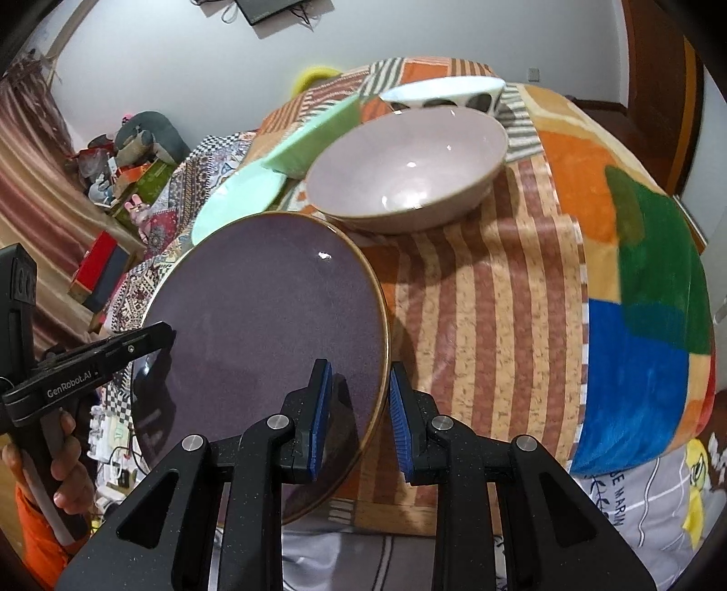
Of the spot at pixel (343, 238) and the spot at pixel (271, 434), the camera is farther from the spot at pixel (343, 238).
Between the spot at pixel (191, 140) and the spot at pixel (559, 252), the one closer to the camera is the spot at pixel (559, 252).
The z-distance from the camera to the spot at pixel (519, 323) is 14.5 cm.
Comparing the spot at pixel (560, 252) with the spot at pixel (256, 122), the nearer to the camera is the spot at pixel (560, 252).
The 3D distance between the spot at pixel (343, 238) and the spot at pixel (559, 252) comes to 12.7 cm.
